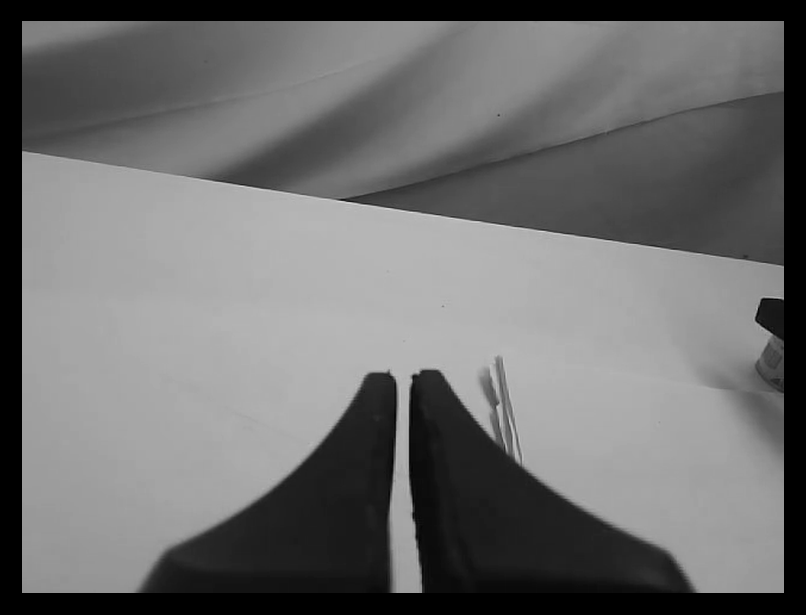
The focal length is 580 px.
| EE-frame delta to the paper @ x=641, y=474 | Right: 155 millimeters; down: 182 millimeters; forward: 217 millimeters |
